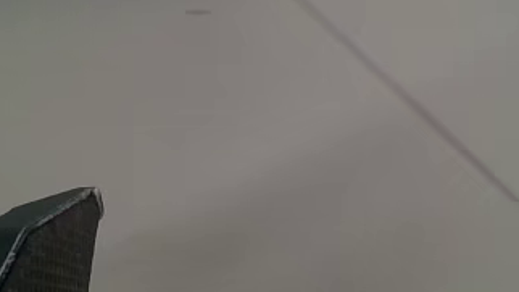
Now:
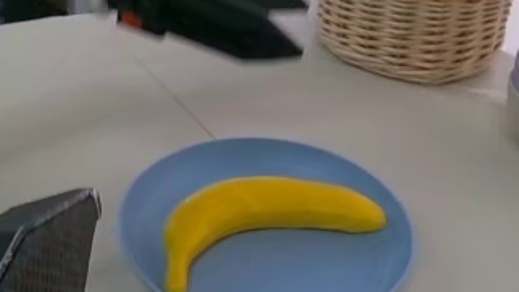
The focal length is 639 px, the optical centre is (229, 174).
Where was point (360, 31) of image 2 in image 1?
out of view
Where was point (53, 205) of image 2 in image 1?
on the gripper
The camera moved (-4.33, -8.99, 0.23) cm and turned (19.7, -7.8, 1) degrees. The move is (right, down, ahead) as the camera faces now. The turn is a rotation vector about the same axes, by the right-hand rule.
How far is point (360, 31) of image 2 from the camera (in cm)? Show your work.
Same point in image 1: out of view, so can't triangulate
Depth ~ 64.4 cm
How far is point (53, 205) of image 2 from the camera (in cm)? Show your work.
Same point in image 1: it moves with the camera, so can't triangulate
Depth ~ 8.9 cm
